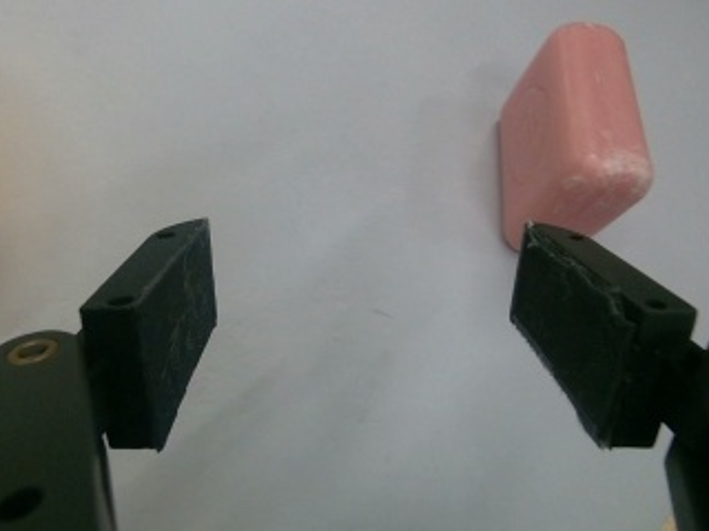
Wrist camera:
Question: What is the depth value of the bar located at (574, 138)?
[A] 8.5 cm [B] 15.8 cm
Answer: B

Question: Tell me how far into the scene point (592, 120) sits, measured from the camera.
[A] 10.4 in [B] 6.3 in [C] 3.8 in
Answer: B

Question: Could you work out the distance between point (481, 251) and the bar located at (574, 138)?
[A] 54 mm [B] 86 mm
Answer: A

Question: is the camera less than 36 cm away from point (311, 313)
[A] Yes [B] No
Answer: A

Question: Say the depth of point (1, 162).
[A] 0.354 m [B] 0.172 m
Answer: B

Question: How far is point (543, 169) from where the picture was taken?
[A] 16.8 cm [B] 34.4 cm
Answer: A

